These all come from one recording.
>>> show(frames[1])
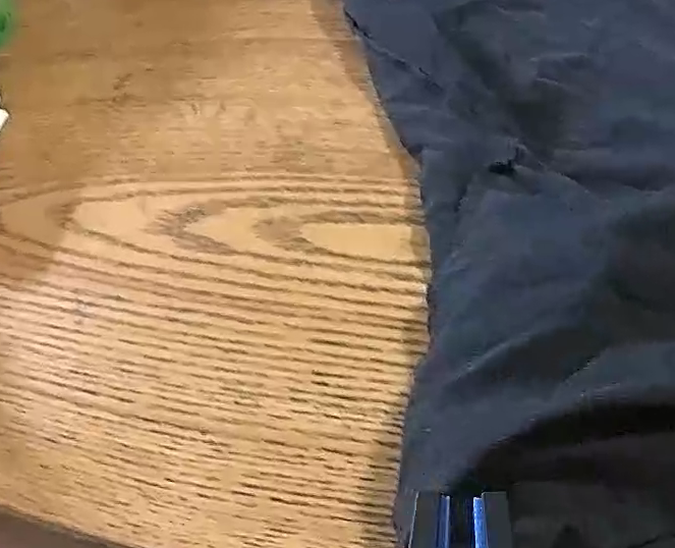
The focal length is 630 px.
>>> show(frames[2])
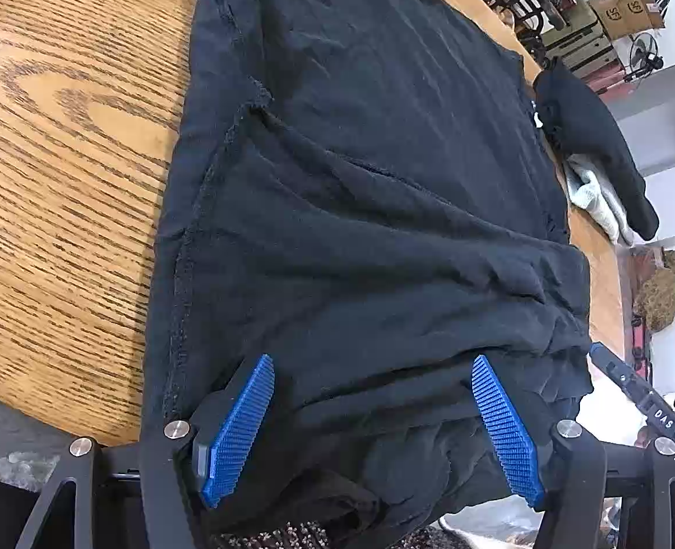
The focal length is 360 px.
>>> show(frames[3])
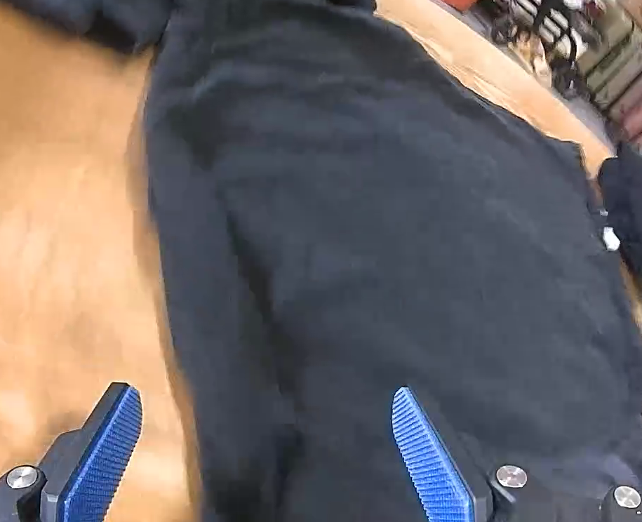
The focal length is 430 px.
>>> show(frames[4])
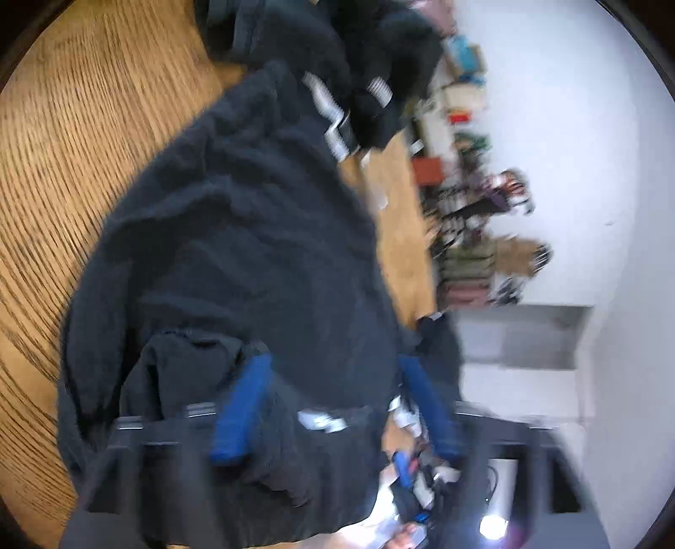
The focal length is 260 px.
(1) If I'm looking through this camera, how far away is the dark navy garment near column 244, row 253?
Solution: I'd say 166 millimeters.
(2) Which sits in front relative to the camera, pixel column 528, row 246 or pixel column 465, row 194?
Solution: Pixel column 465, row 194, it seems.
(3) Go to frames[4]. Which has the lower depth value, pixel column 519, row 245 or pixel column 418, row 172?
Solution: That's pixel column 418, row 172.
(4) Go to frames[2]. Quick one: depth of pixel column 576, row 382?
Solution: Looks like 238 millimeters.
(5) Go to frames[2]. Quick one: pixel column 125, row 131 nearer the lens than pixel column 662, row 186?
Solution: Yep
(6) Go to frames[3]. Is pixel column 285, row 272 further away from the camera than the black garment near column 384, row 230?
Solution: Nope
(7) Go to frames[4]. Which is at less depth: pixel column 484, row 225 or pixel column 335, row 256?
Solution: Should be pixel column 335, row 256.
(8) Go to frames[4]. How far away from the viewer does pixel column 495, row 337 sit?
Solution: Roughly 3298 millimeters.
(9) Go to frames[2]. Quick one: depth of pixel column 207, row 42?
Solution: Pixel column 207, row 42 sits about 135 millimeters away.
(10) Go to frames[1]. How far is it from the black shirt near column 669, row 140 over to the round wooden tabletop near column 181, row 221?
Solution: Looks like 191 millimeters.
